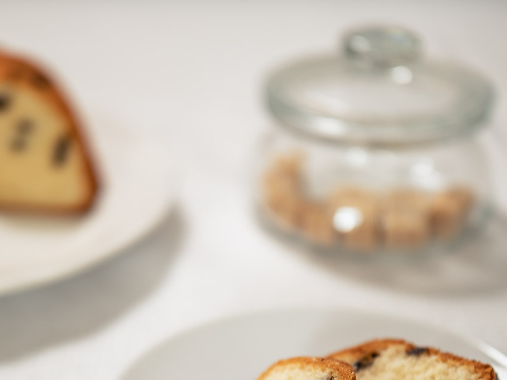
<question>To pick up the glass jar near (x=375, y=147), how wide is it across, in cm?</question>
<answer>Approximately 11.1 cm</answer>
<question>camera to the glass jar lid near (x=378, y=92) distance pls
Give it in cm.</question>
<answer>Approximately 50.9 cm</answer>
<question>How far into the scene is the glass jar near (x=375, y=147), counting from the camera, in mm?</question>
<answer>Approximately 482 mm</answer>
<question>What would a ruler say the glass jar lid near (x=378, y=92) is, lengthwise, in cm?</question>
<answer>Approximately 11.2 cm</answer>
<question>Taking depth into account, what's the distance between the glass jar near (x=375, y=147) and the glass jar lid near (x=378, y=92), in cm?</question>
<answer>Approximately 4.2 cm</answer>
